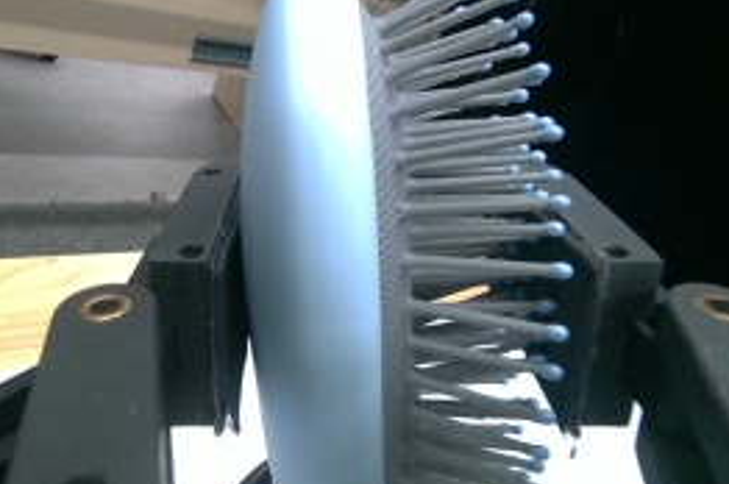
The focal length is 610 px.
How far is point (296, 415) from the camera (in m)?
0.076
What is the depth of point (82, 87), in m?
1.868
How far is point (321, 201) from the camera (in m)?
0.073
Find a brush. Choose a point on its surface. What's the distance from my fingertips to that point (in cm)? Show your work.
Where the fingertips would meet: pixel (367, 209), depth ≈ 11.4 cm
Brush: pixel (399, 204), depth ≈ 8.3 cm
Ahead = object depth − fingertip depth = 8.3 − 11.4 = -3.1 cm
Right of the fingertips ≈ 0.2 cm
Down from the fingertips ≈ -0.3 cm
Distance = √(ahead² + right² + down²) = √((-3.1)² + 0.2² + (-0.3)²) = 3.1 cm
